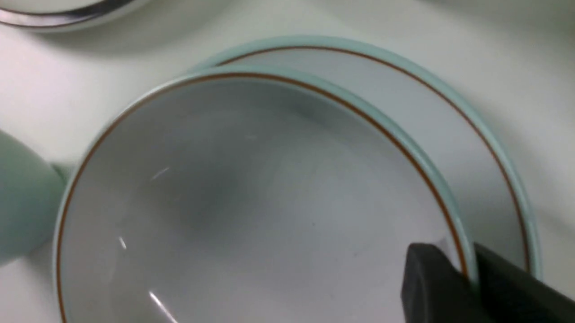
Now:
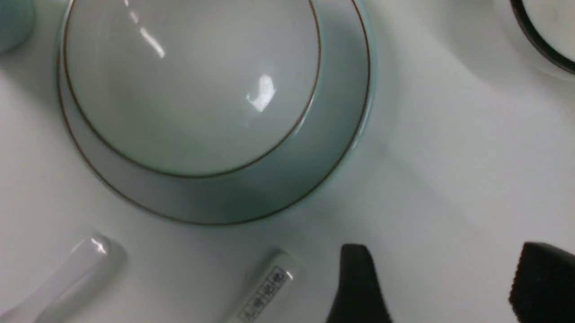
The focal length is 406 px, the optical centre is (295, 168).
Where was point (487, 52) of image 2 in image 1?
out of view
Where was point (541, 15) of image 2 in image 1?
out of view
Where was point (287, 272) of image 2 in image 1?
out of view
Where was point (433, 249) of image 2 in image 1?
out of view
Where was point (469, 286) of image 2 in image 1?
out of view
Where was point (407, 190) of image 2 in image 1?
out of view
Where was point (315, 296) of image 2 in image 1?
out of view
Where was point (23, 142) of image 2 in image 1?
out of view
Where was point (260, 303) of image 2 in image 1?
out of view
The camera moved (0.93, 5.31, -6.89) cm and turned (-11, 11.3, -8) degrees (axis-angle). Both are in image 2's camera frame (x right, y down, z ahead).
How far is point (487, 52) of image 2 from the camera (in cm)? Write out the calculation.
Same point in image 1: out of view, so can't triangulate
Estimated depth ≈ 25.7 cm
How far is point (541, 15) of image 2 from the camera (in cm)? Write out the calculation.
Same point in image 1: out of view, so can't triangulate
Estimated depth ≈ 24.4 cm
